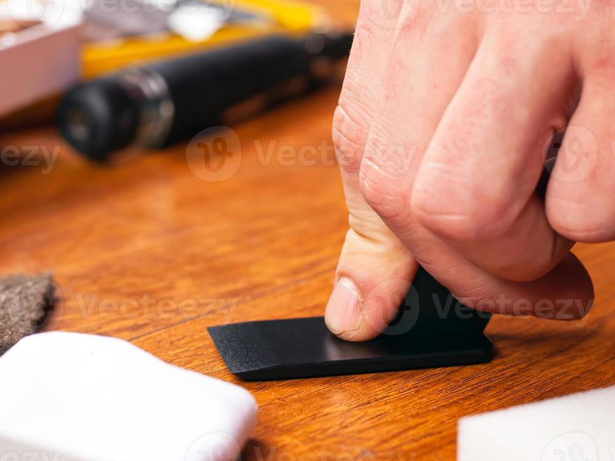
Actual length of the black plastic scraper @ (335,357), please.
A) 6.4 cm B) 3.6 cm
A
